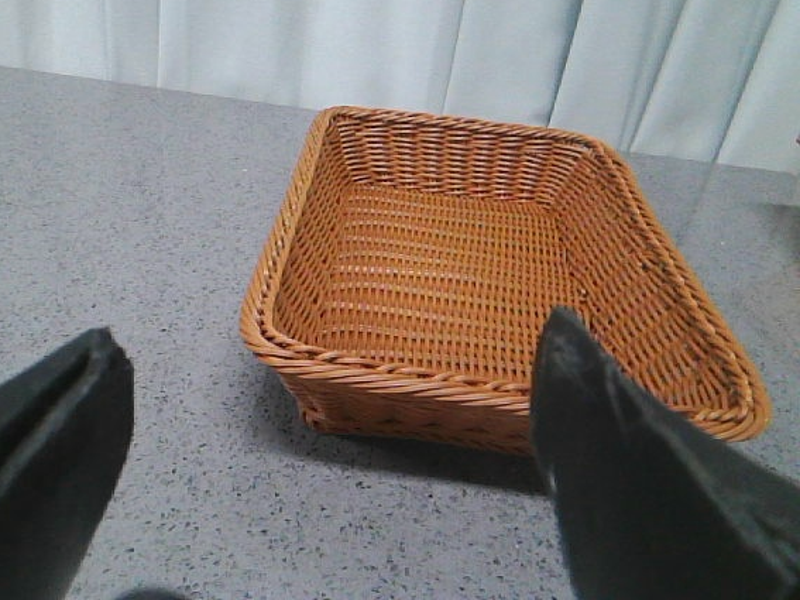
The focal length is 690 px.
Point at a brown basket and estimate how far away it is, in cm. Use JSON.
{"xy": [431, 236], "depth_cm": 52.2}
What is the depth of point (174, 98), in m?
0.760
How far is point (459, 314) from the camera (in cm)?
44.0
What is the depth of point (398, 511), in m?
0.315
